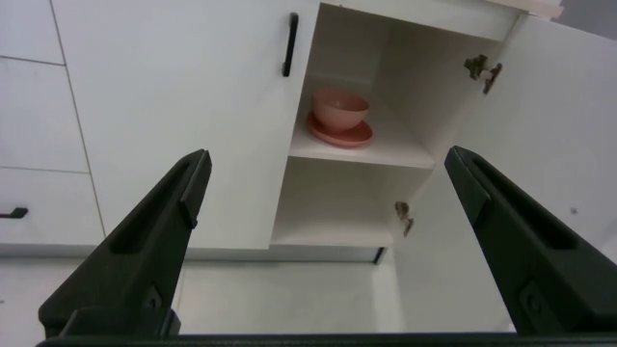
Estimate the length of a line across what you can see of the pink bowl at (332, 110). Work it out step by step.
Real size ≈ 13.1 cm
Endpoints: (313, 110), (367, 110)
Size in the image = 367 − 313 = 54 px
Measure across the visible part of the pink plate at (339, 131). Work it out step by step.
Real size ≈ 15.2 cm
Endpoints: (307, 126), (371, 137)
Size in the image = √((371 − 307)² + (137 − 126)²) = 65 px
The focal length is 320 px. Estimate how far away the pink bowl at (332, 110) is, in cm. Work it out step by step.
Distance = focal length × real size / size in the image = 320 × 13.1 / 54 = 77.6 cm
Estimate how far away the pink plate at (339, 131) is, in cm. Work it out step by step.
Distance = focal length × real size / size in the image = 320 × 15.2 / 65 = 74.8 cm
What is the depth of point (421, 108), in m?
0.817
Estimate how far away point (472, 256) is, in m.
0.659
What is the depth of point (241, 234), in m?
0.759
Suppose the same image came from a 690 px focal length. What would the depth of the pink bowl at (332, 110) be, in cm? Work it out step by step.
Distance = focal length × real size / size in the image = 690 × 13.1 / 54 = 167.4 cm
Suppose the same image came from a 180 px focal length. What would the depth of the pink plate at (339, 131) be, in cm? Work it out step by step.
Distance = focal length × real size / size in the image = 180 × 15.2 / 65 = 42.1 cm
